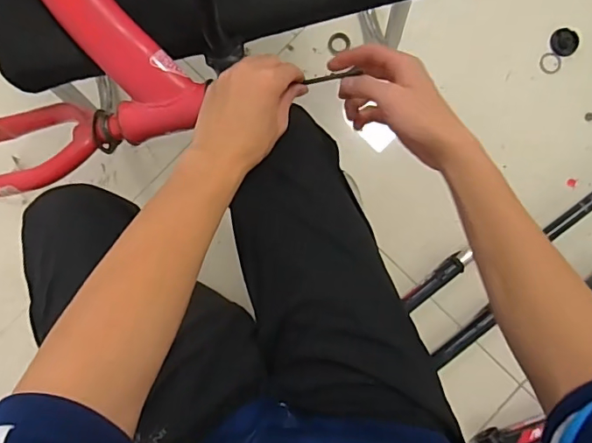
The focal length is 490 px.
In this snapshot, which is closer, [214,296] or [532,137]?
[214,296]

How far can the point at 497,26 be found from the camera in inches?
37.95

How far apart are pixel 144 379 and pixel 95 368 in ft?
0.125

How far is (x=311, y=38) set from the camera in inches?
37.26

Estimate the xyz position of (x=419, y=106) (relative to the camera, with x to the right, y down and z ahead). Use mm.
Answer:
(105, -97, 407)

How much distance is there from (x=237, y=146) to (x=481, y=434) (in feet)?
2.661

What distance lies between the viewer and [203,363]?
1.614ft

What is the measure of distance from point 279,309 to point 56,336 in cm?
22.2

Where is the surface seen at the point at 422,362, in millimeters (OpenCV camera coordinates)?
(128, 142, 490)

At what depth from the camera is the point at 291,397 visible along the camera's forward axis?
460 millimetres

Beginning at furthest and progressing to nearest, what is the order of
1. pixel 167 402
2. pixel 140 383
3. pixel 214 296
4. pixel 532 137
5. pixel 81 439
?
pixel 532 137, pixel 214 296, pixel 167 402, pixel 140 383, pixel 81 439

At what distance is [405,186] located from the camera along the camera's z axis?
1.000 m

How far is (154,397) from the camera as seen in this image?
1.505 ft

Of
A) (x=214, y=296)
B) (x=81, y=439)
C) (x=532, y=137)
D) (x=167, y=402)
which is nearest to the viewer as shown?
(x=81, y=439)

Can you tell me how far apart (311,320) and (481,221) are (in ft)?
0.575

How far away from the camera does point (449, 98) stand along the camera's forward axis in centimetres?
97.3

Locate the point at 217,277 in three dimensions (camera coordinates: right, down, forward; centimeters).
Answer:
(-9.3, 6.8, 59.2)

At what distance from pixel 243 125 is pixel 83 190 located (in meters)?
0.246

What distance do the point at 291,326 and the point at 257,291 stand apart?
59 millimetres

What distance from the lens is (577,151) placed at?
0.970 metres

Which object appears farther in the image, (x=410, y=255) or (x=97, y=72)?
(x=410, y=255)

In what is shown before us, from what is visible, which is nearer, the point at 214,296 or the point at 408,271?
the point at 214,296

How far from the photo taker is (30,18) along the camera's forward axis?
1.621 ft
